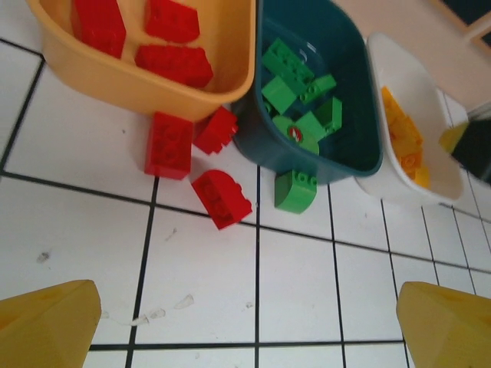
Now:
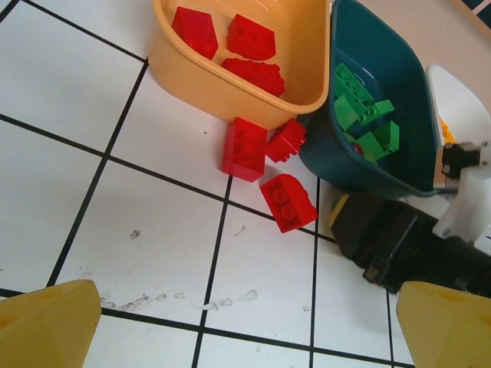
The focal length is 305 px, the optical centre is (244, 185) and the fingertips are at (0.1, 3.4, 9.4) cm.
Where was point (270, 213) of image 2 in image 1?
[204, 211]
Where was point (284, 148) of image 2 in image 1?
[215, 139]
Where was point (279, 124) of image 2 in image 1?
[206, 114]
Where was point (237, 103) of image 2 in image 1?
[153, 97]
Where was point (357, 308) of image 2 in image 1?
[304, 295]
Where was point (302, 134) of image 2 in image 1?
[233, 122]
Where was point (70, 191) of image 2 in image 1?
out of view
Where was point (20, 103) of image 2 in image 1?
out of view
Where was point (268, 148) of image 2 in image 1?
[199, 140]
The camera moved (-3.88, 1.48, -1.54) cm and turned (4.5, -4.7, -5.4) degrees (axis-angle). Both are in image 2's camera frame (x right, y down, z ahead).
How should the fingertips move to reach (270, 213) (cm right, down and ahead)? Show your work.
In image 1: (204, 211)
Lens distortion: small
Without the rotation = (204, 211) rotated by (-4.5, 4.7, 5.4) degrees = (226, 232)
Parallax in x = 226 - 270 = -44 px
Pixels from centre = 226 - 244 = -18 px
Depth = (focal length * move right - pixels from centre * move ahead) / parallax = (305 * (-3.88) - (-18) * (-1.54)) / (-44) = (-1183.4 - 27.72) / (-44) = -1211.12 / (-44) = 27.5 cm
Right of the camera = (x - centre x) * depth / focal length = (270 - 244) * 27.5 / 305 = 2.3 cm
Down from the camera = (y - centre y) * depth / focal length = (213 - 185) * 27.5 / 305 = 2.5 cm
Offset = (right, down, depth) - fingertips = (2.3, 2.5, 27.5) - (0.1, 3.4, 9.4) = (2.2, -0.9, 18.1) cm
Between the fingers? no
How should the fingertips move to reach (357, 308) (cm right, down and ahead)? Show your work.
In image 1: (304, 295)
Lens distortion: small
Without the rotation = (304, 295) rotated by (-4.5, 4.7, 5.4) degrees = (320, 332)
Parallax in x = 320 - 357 = -37 px
Pixels from centre = 320 - 244 = 76 px
Depth = (focal length * move right - pixels from centre * move ahead) / parallax = (305 * (-3.88) - 76 * (-1.54)) / (-37) = (-1183.4 - (-117.04)) / (-37) = -1066.36 / (-37) = 28.8 cm
Right of the camera: about 10.8 cm
Down from the camera: about 11.8 cm
Offset = (right, down, depth) - fingertips = (10.8, 11.8, 28.8) - (0.1, 3.4, 9.4) = (10.7, 8.4, 19.4) cm
Between the fingers? no
